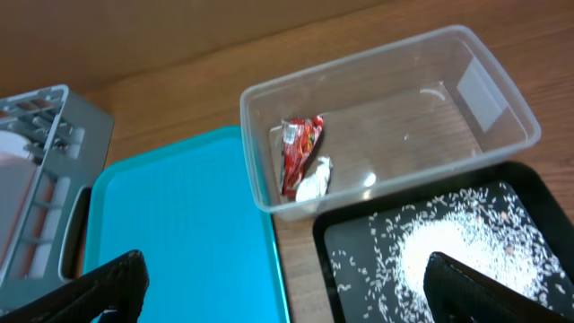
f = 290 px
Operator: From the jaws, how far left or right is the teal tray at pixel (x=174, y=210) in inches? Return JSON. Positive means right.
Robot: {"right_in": -7.0}
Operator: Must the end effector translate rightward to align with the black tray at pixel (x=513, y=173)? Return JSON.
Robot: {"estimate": true}
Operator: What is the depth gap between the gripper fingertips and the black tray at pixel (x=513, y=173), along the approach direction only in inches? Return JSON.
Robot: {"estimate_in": 9.6}
